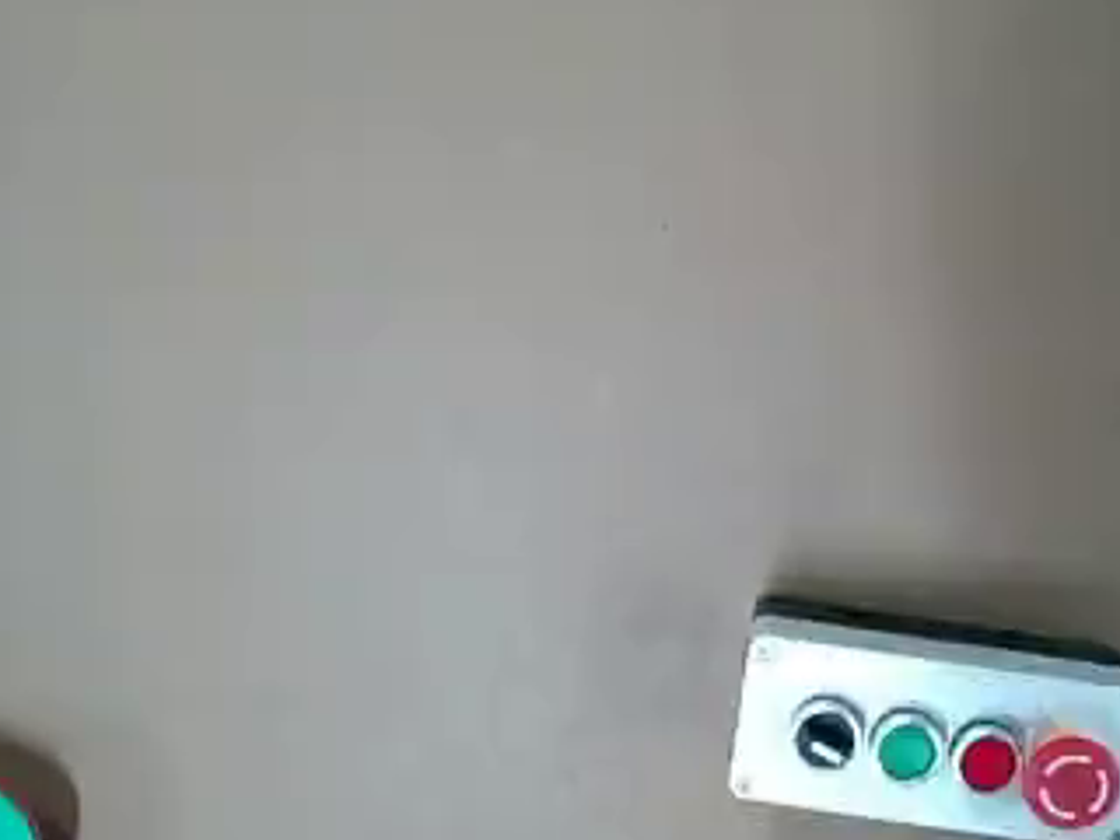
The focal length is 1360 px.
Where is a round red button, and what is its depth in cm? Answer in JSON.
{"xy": [1072, 785], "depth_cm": 53.8}
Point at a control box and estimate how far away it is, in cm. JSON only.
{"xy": [876, 715], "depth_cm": 55.5}
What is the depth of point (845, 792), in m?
0.557
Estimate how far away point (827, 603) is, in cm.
61.8
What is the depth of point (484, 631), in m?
0.622
